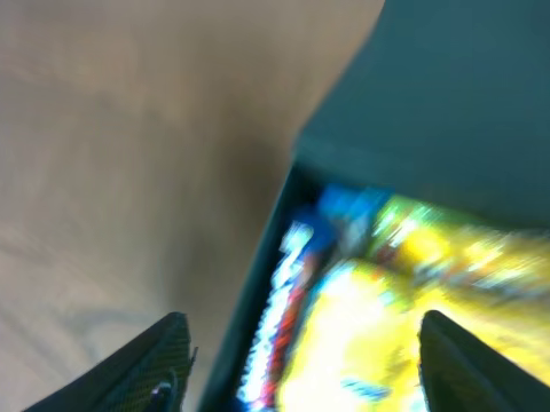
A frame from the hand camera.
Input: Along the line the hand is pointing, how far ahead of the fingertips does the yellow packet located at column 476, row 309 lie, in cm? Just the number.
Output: 9.4
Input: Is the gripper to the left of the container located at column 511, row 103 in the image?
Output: yep
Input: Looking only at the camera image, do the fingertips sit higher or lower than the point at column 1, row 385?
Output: higher
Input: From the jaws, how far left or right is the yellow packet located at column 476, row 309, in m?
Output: 0.098 to the right
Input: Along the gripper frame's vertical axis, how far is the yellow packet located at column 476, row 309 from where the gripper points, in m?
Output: 0.069 down
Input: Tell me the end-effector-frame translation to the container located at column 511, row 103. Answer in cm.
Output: 15.8 to the right; 2.5 up; 21.4 forward
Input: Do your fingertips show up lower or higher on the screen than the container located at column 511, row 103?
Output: lower
